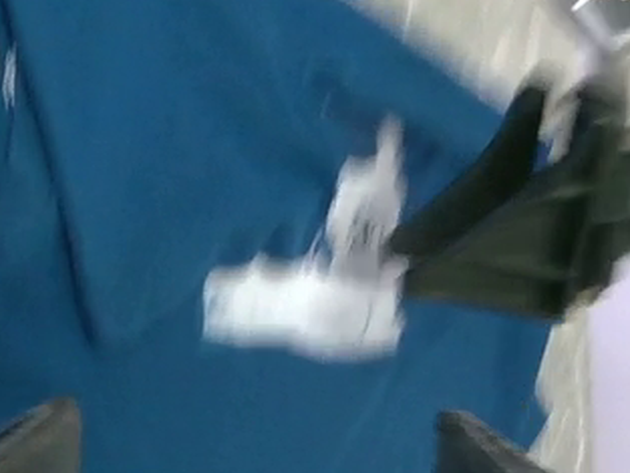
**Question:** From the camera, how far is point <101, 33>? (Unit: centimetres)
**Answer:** Somewhere near 34.1 centimetres.

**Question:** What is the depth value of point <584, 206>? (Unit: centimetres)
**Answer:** Estimated at 35.3 centimetres.

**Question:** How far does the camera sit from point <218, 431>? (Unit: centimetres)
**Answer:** 36.2 centimetres.

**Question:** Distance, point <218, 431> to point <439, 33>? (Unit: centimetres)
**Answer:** It's about 39.2 centimetres.

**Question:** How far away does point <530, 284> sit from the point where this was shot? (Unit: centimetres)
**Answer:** 37.5 centimetres.

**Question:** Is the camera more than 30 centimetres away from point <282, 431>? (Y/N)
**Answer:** Y

